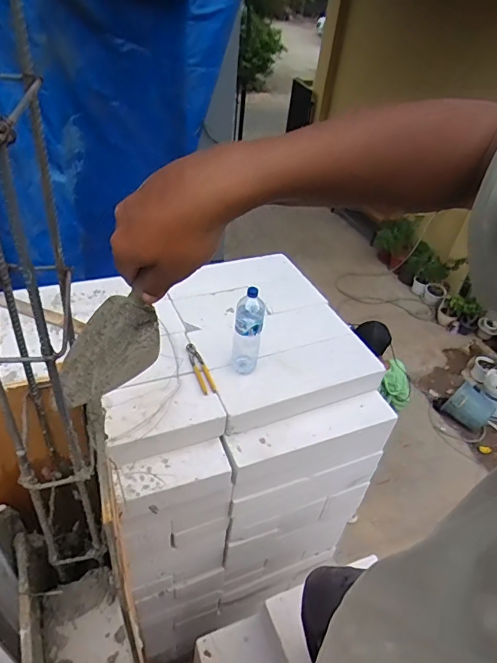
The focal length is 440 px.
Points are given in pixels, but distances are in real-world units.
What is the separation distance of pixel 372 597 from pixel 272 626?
1.100 m

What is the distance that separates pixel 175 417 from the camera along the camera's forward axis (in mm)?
1256

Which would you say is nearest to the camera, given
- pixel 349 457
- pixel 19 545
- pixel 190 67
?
pixel 19 545

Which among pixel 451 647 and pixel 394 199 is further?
pixel 394 199

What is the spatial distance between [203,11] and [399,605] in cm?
268.3

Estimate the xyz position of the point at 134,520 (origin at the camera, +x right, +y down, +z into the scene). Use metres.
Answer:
(-0.316, 0.526, 1.221)

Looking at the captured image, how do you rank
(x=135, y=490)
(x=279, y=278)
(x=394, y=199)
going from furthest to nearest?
(x=279, y=278) > (x=135, y=490) > (x=394, y=199)

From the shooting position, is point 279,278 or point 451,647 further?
point 279,278

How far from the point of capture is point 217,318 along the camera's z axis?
1638mm

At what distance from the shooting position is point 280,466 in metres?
1.396

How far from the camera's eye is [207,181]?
320mm

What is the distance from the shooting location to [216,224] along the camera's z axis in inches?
13.56

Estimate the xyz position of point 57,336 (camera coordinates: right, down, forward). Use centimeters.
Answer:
(-61.8, 1.6, 142.2)

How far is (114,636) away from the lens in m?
0.580

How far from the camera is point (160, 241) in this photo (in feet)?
1.147

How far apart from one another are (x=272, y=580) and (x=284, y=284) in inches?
52.49

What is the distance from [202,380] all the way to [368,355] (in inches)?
22.98

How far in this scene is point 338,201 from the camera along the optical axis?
15.04 inches

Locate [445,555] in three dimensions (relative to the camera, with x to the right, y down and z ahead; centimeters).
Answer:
(14.5, 16.4, 32.3)

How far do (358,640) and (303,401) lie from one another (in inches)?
39.80

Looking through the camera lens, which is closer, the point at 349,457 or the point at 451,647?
the point at 451,647

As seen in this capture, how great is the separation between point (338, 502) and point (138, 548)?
0.814 metres

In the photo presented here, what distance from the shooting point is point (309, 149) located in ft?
1.031
